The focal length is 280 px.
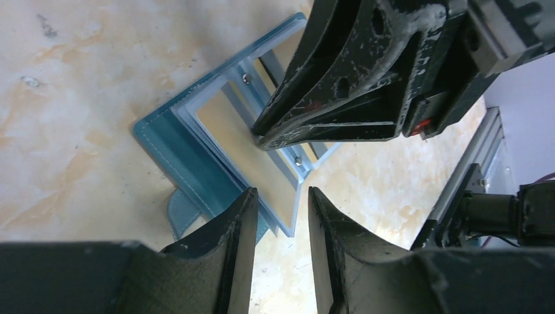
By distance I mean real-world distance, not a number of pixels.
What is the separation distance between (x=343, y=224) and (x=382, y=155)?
0.225 metres

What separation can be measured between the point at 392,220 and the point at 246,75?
0.744 ft

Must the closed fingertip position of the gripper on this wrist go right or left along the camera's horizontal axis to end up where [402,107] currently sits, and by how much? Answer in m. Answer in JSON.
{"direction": "right", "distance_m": 0.050}

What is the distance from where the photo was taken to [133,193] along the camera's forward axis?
14.4 cm

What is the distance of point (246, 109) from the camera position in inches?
6.94

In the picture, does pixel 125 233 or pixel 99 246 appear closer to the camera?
pixel 99 246

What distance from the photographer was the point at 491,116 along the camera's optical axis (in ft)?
1.893

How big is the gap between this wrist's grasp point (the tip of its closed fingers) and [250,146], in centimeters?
3.8

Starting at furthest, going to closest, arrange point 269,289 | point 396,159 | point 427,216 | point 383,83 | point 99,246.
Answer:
point 427,216 > point 396,159 > point 269,289 > point 383,83 > point 99,246

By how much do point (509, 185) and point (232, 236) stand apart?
77.1cm

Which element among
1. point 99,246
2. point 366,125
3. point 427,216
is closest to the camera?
point 99,246

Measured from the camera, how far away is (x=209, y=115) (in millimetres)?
153

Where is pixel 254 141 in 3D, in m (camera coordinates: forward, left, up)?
(0.174, 0.017, 0.010)

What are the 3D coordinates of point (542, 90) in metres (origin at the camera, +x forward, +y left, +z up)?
(0.551, -0.512, 0.131)

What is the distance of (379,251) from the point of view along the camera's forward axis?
69 mm

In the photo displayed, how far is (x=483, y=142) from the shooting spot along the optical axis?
1.736ft

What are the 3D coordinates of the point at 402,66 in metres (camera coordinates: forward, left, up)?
(0.094, -0.040, 0.030)

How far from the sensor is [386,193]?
302 mm

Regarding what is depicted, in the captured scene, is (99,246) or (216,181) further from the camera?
(216,181)

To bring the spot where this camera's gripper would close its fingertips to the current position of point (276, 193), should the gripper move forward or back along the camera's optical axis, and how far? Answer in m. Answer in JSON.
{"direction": "forward", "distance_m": 0.026}

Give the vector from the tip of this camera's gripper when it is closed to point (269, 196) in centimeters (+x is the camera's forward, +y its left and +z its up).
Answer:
(2.1, 0.7, -0.4)

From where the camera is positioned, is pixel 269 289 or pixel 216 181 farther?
pixel 269 289

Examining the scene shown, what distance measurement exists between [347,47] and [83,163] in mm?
127

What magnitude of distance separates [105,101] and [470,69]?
158 millimetres

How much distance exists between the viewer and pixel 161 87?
0.155 m

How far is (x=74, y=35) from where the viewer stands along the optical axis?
130 millimetres

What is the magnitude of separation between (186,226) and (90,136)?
6.7 cm
